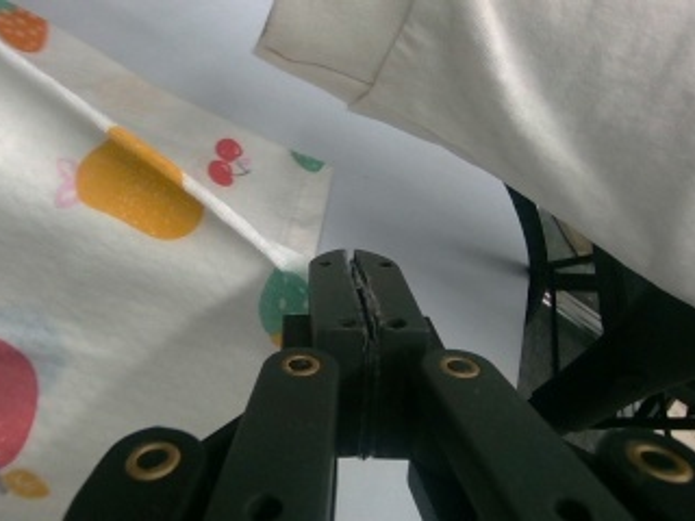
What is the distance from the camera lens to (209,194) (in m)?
0.20

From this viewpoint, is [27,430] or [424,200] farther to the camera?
[424,200]

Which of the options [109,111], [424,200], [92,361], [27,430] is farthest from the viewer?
[424,200]

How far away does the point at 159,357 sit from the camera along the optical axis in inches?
6.79

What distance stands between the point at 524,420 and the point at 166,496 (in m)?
0.04

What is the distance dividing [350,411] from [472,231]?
237 millimetres

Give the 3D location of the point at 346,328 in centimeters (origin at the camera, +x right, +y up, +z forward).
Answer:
(0.0, -1.2, 8.2)

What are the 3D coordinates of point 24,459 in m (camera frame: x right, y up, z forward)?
(-0.100, -0.062, 0.137)

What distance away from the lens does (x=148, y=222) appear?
0.19 m

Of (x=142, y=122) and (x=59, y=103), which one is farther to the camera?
(x=142, y=122)

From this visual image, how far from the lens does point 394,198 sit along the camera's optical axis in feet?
0.93

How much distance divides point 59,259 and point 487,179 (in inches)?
10.81

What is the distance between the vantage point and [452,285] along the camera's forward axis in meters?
0.27

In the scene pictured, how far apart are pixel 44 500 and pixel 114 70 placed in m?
0.20

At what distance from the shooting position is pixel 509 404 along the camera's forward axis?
2.59 inches

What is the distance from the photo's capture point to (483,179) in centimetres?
33.8

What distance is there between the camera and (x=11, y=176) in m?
0.17

